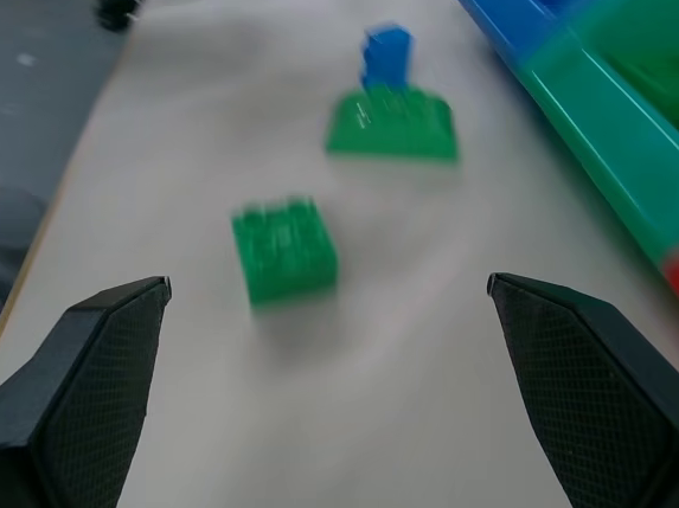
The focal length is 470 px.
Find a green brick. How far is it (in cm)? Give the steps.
Location: (288, 258)
Edge pixels: (241, 258), (328, 238)
Apparent size = √((328 - 241)² + (258 - 238)²) = 89 px
Actual size ≈ 3.1 cm
Distance from the camera = focal length × actual size / apparent size = 470 × 3.1 / 89 = 16.4 cm
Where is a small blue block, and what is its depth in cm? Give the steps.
Location: (389, 44)
Edge pixels: (364, 55), (408, 59)
Apparent size = √((408 - 364)² + (59 - 55)²) = 44 px
Actual size ≈ 2.3 cm
Distance from the camera = focal length × actual size / apparent size = 470 × 2.3 / 44 = 24.6 cm
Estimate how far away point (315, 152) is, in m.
0.227
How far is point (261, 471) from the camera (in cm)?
12.8
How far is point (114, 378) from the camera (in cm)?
7.2
